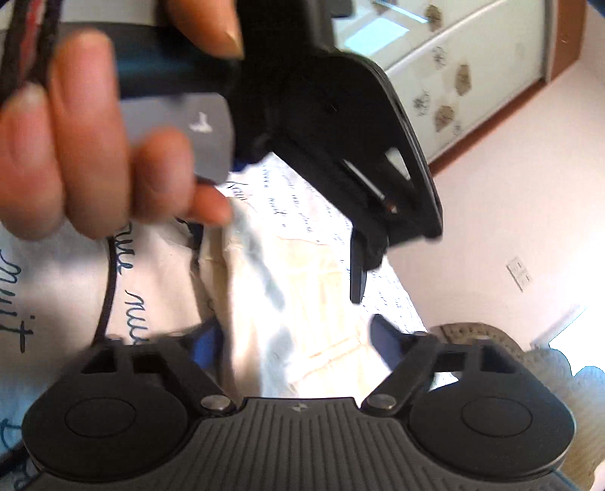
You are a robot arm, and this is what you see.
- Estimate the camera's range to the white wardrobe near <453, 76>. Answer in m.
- Approximately 0.99 m.
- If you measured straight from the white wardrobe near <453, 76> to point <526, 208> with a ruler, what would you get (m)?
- Approximately 0.90 m.
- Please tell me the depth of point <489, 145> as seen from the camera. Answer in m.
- Approximately 1.44 m.
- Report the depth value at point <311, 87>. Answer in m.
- Approximately 0.10 m.
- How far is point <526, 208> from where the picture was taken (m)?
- Approximately 1.30 m.
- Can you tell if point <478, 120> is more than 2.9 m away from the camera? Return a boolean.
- False
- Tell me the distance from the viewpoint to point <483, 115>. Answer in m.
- Approximately 1.36 m.
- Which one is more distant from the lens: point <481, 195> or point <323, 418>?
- Point <481, 195>.
